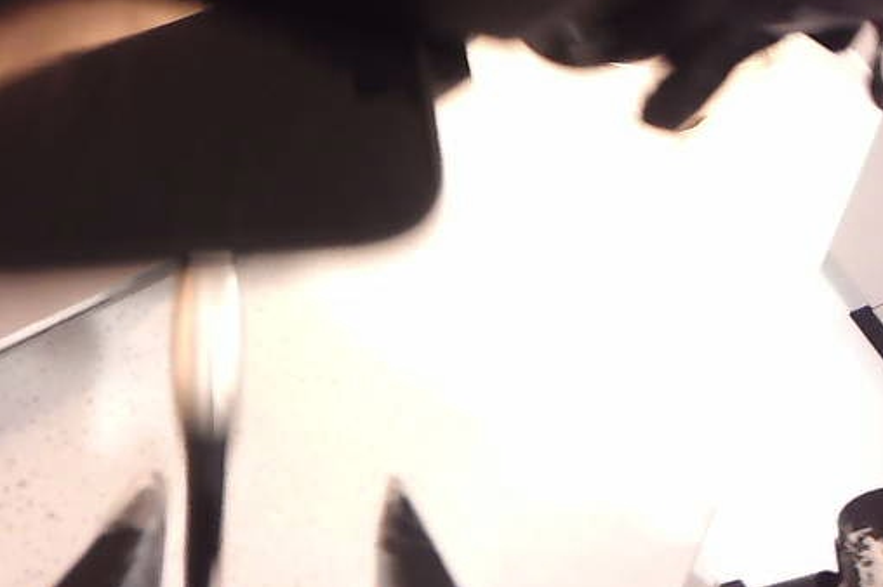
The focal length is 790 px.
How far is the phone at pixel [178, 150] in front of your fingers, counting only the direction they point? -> 1.3 in.
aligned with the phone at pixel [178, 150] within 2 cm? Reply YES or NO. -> NO.
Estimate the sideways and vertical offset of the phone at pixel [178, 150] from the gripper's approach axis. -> Left by 0.6 in and up by 1.3 in.
